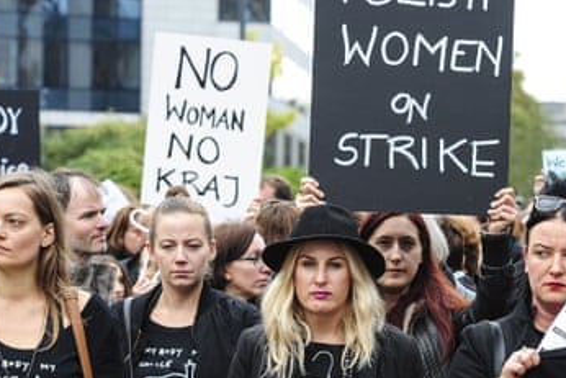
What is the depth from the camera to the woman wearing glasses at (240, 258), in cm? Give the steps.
Opposite edges: (247, 221), (247, 302)
Real span across the view ~ 36.7 cm
Span in pixels = 302 - 221 = 81 px
Focal length ~ 1490 px
Depth = focal length * real span / span in pixels = 1490 * 36.7 / 81 = 675.1 cm
